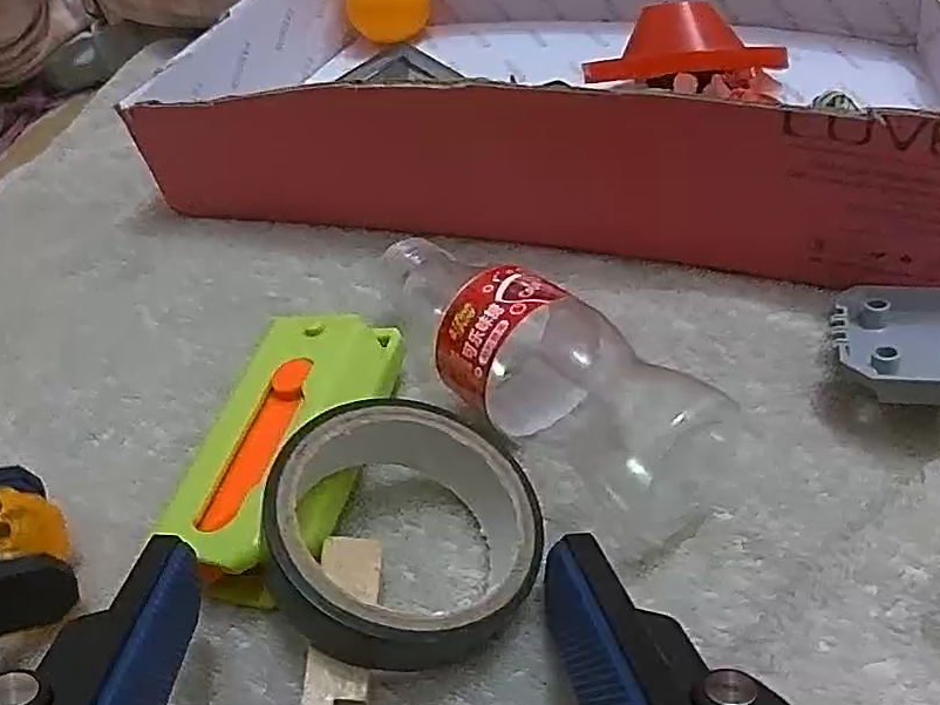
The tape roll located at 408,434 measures 0.048 m across.
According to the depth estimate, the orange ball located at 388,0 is 0.299 m from the camera.
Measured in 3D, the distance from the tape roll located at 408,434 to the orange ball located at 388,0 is 0.241 m.
